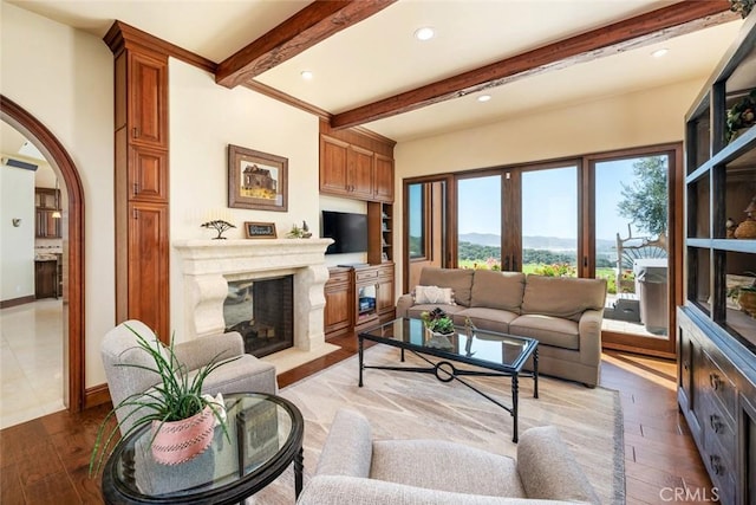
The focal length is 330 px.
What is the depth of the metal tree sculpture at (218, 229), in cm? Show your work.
Edge pixels: (200, 226), (235, 226)
Real size ≈ 33.4 cm
Size in pixels = 235 - 200 = 35 px
Distance = focal length · real size / size in pixels = 330 · 33.4 / 35 = 314.9 cm
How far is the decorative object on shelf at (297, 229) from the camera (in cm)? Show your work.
Edge pixels: (286, 233), (312, 233)
Real size ≈ 30.3 cm
Size in pixels = 312 - 286 = 26 px
Distance = focal length · real size / size in pixels = 330 · 30.3 / 26 = 384.6 cm
